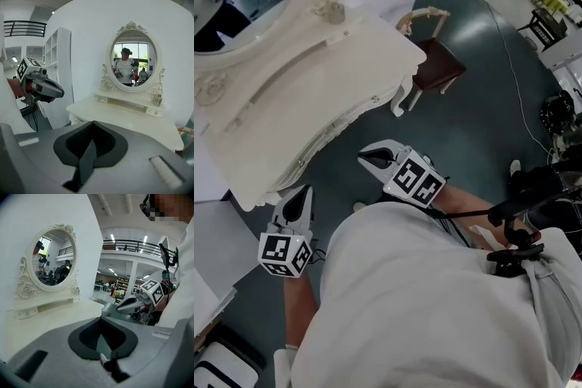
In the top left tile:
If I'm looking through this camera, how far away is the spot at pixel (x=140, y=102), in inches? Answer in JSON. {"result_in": 20.5}
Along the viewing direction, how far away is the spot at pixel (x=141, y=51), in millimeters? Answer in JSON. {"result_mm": 436}
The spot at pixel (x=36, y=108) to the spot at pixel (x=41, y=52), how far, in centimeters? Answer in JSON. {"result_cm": 253.2}
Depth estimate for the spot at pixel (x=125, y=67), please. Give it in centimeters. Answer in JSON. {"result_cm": 57.8}
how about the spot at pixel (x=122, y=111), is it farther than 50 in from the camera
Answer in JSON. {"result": false}
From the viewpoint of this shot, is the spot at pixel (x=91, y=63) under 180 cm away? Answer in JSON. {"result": true}
